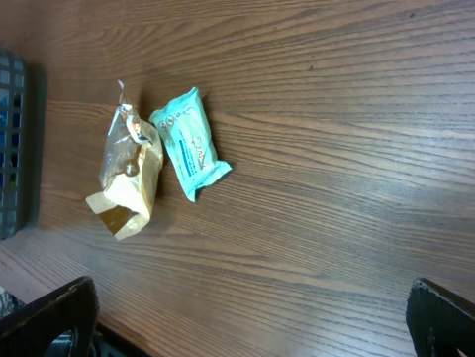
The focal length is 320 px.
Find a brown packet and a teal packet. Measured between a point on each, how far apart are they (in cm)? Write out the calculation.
Brown packet: pixel (122, 204), depth ≈ 41.2 cm
Teal packet: pixel (179, 120), depth ≈ 40.5 cm
Difference in the image plane ≈ 13.1 cm
Depth difference = 41.2 − 40.5 = 0.7 cm
Total distance = √(difference in the image plane² + depth difference²) = √(13.1² + 0.7²) = 13.1 cm
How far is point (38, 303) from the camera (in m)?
0.074
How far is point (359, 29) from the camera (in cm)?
32.6
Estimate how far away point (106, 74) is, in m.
0.533
